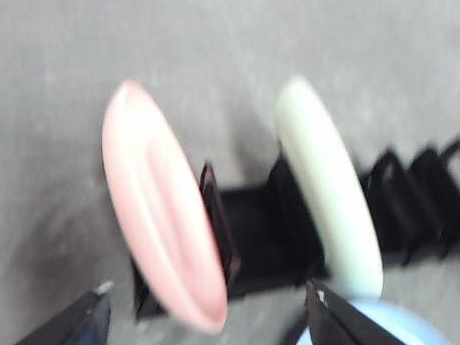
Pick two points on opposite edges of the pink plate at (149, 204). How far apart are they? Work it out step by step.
Real size: about 18.0 cm
Edges: (119, 87), (200, 329)
Size in the image = sqrt((200 - 119)^2 + (329 - 87)^2) = 255 px
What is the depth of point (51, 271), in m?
0.40
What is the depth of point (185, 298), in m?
0.28
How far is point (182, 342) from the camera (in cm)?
39.9
